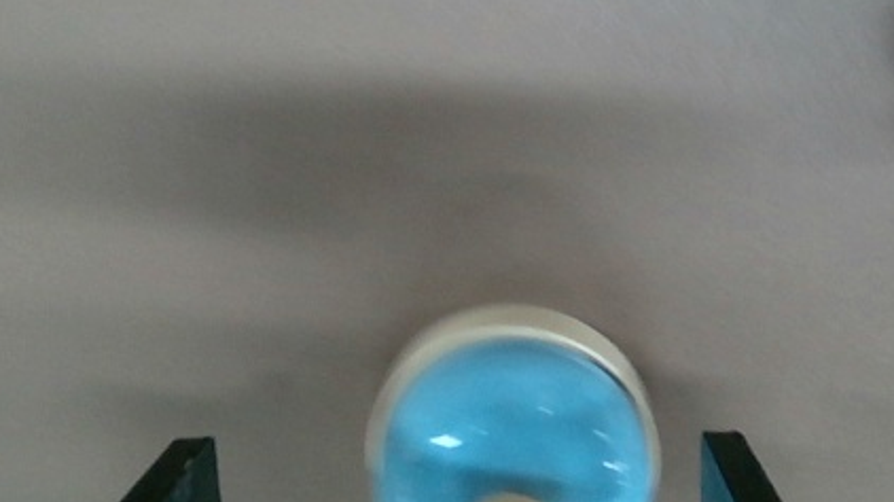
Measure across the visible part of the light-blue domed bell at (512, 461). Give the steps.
True span ≈ 5.9 cm
Opposite edges: (372, 483), (657, 440)
Apparent span = √((657 - 372)² + (483 - 440)²) = 288 px
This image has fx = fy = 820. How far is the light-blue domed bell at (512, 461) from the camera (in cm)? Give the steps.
Distance from the camera = focal length · true span / apparent span = 820 · 5.9 / 288 = 16.8 cm
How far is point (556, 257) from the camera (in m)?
0.186
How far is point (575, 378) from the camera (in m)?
0.168
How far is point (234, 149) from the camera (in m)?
0.184
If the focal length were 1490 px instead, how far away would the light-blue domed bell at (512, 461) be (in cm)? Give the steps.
Distance from the camera = focal length · true span / apparent span = 1490 · 5.9 / 288 = 30.5 cm
